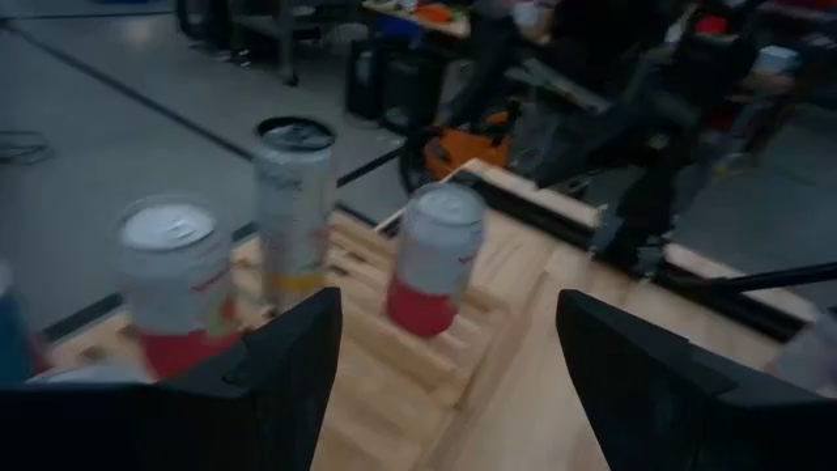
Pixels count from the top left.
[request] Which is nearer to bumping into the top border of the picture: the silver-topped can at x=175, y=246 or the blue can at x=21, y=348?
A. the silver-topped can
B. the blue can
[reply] A.
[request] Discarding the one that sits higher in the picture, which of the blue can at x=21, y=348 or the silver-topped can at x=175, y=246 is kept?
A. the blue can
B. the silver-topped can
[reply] A.
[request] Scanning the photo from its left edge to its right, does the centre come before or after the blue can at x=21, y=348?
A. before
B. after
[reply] B.
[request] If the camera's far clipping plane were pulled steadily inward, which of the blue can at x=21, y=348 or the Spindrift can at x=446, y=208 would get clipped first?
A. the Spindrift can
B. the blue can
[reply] A.
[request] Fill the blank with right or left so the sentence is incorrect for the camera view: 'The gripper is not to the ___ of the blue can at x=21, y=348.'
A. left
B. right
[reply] B.
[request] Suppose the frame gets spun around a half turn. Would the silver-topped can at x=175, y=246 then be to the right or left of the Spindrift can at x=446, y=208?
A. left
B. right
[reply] B.
